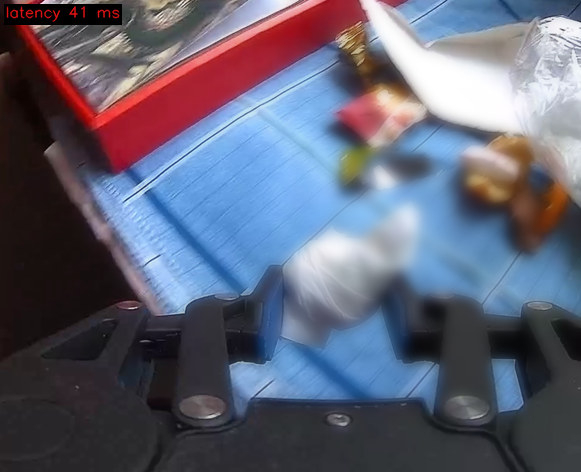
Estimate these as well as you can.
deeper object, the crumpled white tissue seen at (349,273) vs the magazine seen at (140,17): The magazine.
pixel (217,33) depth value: 12.4 inches.
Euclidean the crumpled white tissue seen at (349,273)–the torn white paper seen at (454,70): 11.6 inches.
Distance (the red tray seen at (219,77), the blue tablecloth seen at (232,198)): 3.7 inches.
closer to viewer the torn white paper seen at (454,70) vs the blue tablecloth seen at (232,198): The blue tablecloth.
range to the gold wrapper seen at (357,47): 13.1 inches.
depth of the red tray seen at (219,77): 12.5 inches.
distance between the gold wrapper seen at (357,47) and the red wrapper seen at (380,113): 2.6 inches.
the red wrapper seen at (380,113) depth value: 12.4 inches.
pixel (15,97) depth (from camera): 18.0 inches.
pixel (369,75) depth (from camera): 13.3 inches.
